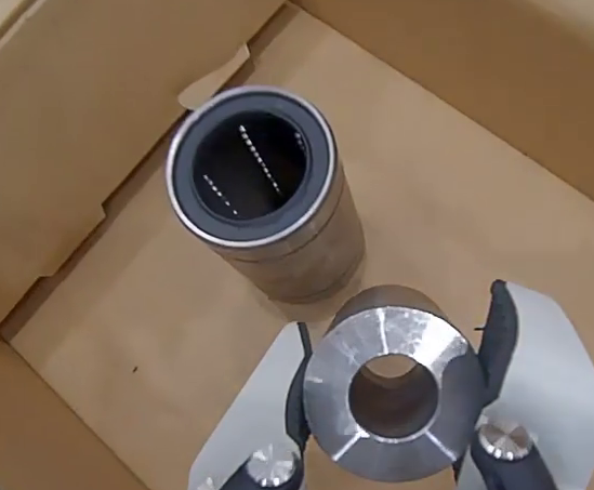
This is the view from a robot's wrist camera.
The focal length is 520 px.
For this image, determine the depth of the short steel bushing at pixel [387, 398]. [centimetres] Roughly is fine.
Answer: Close to 12 cm.
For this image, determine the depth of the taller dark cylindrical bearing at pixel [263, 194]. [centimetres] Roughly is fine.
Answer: Close to 18 cm.
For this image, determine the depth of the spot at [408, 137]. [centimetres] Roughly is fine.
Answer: Close to 22 cm.
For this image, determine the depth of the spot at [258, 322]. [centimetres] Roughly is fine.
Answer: Close to 21 cm.
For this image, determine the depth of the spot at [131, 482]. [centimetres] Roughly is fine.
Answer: Close to 20 cm.
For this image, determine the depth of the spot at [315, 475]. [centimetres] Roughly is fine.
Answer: Close to 19 cm.
